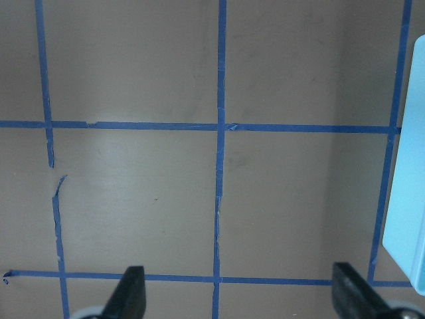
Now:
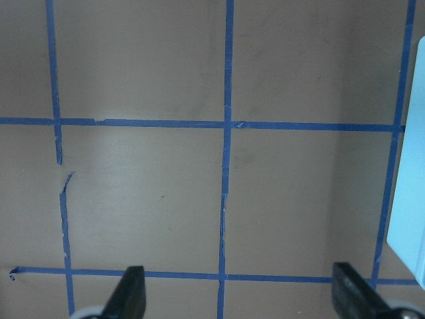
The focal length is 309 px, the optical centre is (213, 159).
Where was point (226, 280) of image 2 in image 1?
[220, 283]
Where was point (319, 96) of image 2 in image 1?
[314, 98]
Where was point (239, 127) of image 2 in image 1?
[232, 129]
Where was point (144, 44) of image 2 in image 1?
[135, 46]
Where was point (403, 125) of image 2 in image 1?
[399, 127]
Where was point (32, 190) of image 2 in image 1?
[25, 193]
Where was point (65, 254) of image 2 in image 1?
[58, 258]
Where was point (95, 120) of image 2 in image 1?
[87, 123]
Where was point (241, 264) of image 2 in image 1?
[236, 267]
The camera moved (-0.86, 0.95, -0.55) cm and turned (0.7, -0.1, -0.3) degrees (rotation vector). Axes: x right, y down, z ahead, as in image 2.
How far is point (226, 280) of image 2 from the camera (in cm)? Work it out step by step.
Same point in image 1: (220, 283)
Lens distortion: small
With the camera's turn undone = (220, 283) rotated by (-0.7, 0.1, 0.3) degrees = (220, 287)
Disparity in y = 287 − 280 = 7 px, too small to triangulate
Depth ≈ 48.9 cm
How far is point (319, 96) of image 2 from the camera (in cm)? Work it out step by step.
Same point in image 1: (314, 98)
Lens distortion: small
With the camera's turn undone = (314, 98) rotated by (-0.7, 0.1, 0.3) degrees = (315, 102)
Disparity in y = 102 − 96 = 6 px, too small to triangulate
Depth ≈ 42.8 cm
